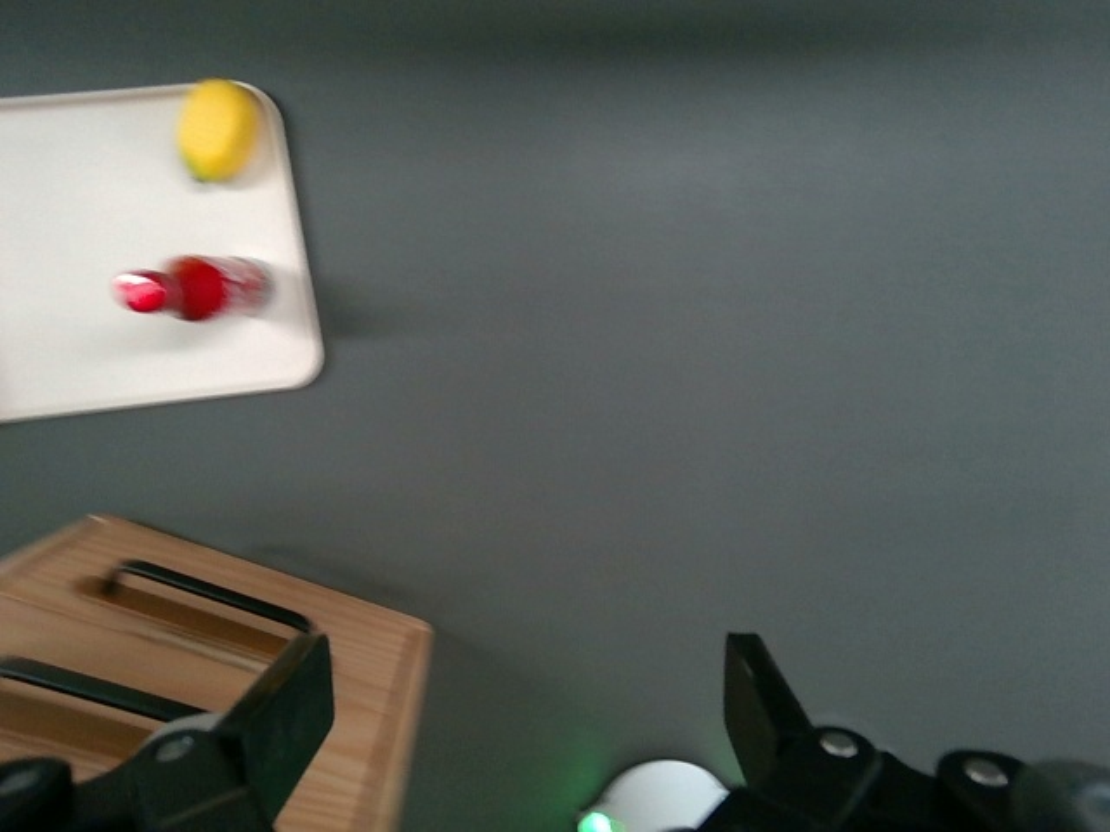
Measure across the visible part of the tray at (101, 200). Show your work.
Real size ≈ 26.7 cm
Edges: (137, 88), (162, 401)
Size in the image = √((162 − 137)² + (401 − 88)²) = 314 px
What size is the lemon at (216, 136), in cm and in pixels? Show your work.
Real size ≈ 8.0 cm
Edges: (209, 181), (226, 80)
Size in the image = √((226 − 209)² + (181 − 80)²) = 102 px
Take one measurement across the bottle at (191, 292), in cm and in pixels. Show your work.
Real size ≈ 4.6 cm
Edges: (191, 255), (191, 319)
Size in the image = 319 − 255 = 64 px
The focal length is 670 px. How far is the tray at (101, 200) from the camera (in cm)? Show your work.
Distance = focal length × real size ÷ size in the image = 670 × 26.7 ÷ 314 = 57.0 cm
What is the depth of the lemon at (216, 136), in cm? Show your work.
Distance = focal length × real size ÷ size in the image = 670 × 8.0 ÷ 102 = 52.5 cm
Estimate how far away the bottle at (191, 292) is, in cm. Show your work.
Distance = focal length × real size ÷ size in the image = 670 × 4.6 ÷ 64 = 48.2 cm
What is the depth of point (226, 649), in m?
0.500
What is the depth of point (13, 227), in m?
0.566
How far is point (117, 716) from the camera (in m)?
0.404
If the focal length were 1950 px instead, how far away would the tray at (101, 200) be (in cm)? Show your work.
Distance = focal length × real size ÷ size in the image = 1950 × 26.7 ÷ 314 = 165.8 cm
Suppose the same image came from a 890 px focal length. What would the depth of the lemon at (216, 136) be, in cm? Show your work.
Distance = focal length × real size ÷ size in the image = 890 × 8.0 ÷ 102 = 69.8 cm
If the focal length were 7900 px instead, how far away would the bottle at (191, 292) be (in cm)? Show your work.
Distance = focal length × real size ÷ size in the image = 7900 × 4.6 ÷ 64 = 567.8 cm
